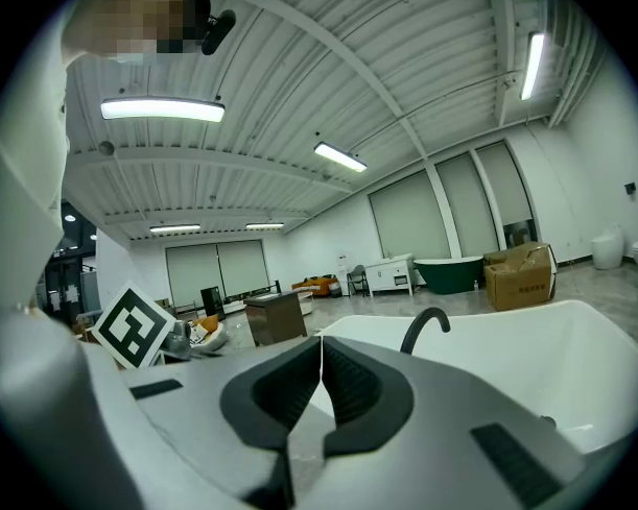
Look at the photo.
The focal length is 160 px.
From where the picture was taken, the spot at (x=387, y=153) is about 2.79 m away.
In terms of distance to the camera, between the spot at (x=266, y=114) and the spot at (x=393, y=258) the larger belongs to the spot at (x=393, y=258).
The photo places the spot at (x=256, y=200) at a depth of 3.61 m.
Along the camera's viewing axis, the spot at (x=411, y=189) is 3.15 m out.
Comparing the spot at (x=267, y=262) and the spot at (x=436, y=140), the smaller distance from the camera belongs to the spot at (x=436, y=140).
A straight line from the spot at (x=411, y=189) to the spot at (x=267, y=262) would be 4.77 m long.
